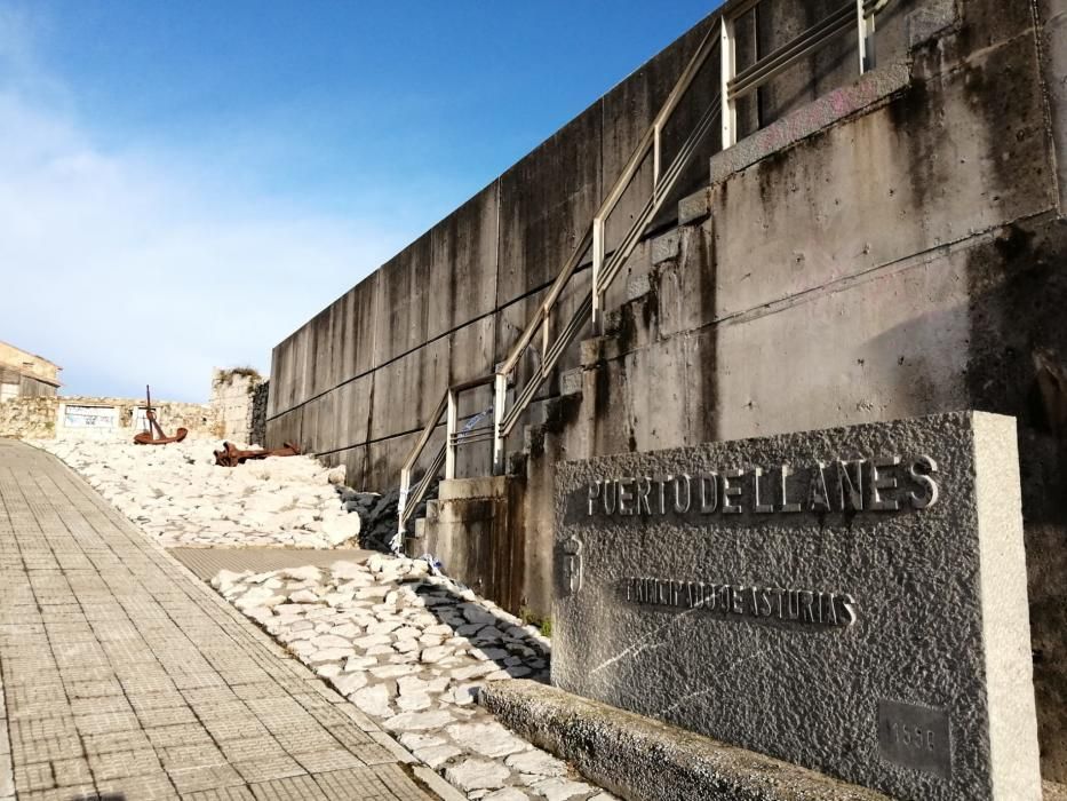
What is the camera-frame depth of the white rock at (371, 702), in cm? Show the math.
Opposite edges: (349, 699), (389, 699)
Physical span parallel to the image plane ≈ 22.2 cm
Span in the image = 389 - 349 = 40 px
Focal length ≈ 830 px
Distance = focal length × physical span / span in the image = 830 × 22.2 / 40 = 460.6 cm
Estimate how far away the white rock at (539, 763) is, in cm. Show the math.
Opposite edges: (504, 761), (566, 767)
Physical span parallel to the image plane ≈ 28.6 cm
Span in the image = √((566 - 504)² + (767 - 761)²) = 62 px
Distance = focal length × physical span / span in the image = 830 × 28.6 / 62 = 382.9 cm
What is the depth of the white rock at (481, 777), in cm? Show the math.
Opposite edges: (445, 768), (509, 777)
Physical span parallel to the image plane ≈ 28.0 cm
Span in the image = √((509 - 445)² + (777 - 768)²) = 65 px
Distance = focal length × physical span / span in the image = 830 × 28.0 / 65 = 357.5 cm
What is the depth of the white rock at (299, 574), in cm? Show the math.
Opposite edges: (276, 573), (321, 575)
Physical span parallel to the image plane ≈ 37.6 cm
Span in the image = √((321 - 276)² + (575 - 573)²) = 45 px
Distance = focal length × physical span / span in the image = 830 × 37.6 / 45 = 693.5 cm
